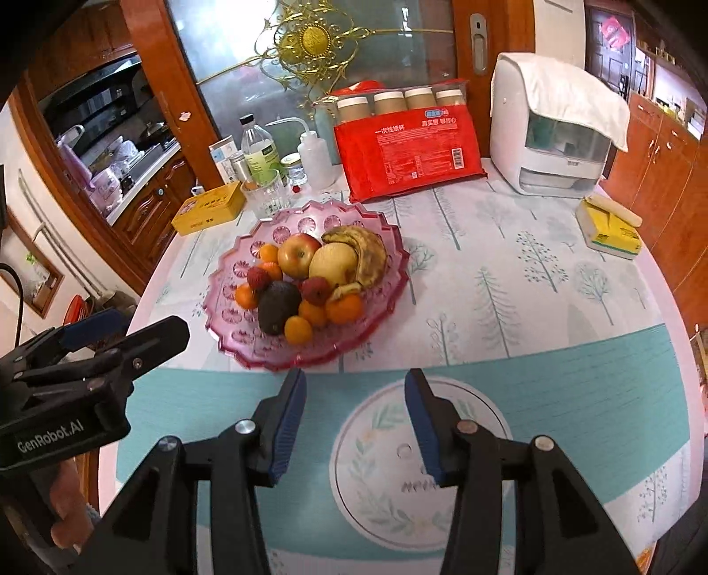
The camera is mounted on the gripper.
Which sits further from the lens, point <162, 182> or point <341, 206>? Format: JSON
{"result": "point <162, 182>"}
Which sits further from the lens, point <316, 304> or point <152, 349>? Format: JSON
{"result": "point <316, 304>"}
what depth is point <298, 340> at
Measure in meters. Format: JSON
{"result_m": 0.308}
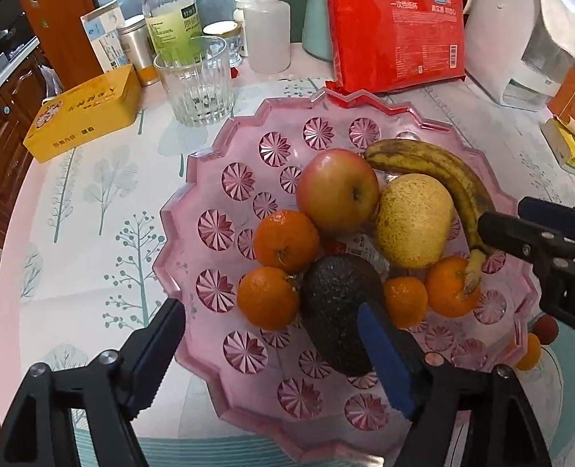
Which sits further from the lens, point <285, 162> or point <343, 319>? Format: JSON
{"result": "point <285, 162>"}
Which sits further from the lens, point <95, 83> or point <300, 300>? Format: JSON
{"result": "point <95, 83>"}
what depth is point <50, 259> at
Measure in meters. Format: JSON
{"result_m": 0.210}
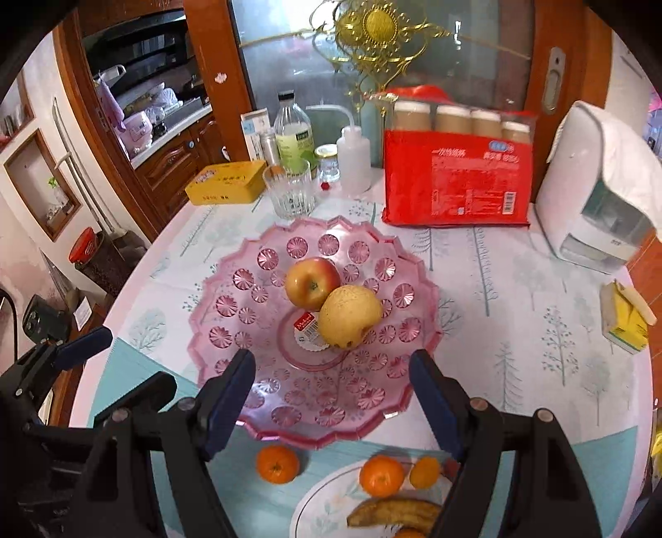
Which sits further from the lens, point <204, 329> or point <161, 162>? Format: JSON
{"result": "point <161, 162>"}
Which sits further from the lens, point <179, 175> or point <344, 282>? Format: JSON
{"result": "point <179, 175>"}
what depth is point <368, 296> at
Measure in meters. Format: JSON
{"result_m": 0.262}
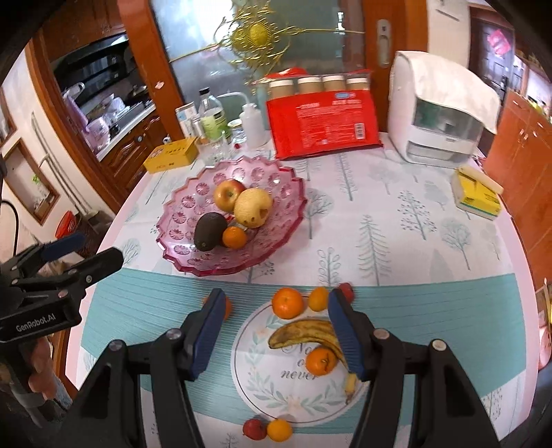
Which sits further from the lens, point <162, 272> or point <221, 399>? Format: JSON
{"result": "point <162, 272>"}
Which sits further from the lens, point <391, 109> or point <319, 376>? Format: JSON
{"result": "point <391, 109>"}
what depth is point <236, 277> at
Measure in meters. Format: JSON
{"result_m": 0.348}
